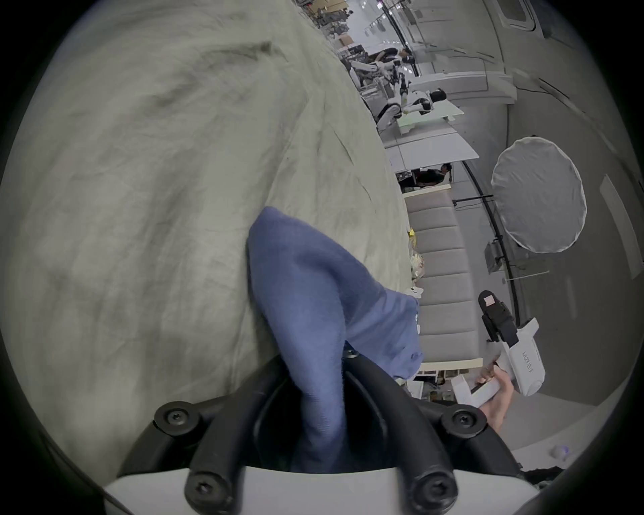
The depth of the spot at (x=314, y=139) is 151mm.
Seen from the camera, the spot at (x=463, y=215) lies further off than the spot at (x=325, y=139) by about 5909mm.
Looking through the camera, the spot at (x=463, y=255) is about 932mm away.
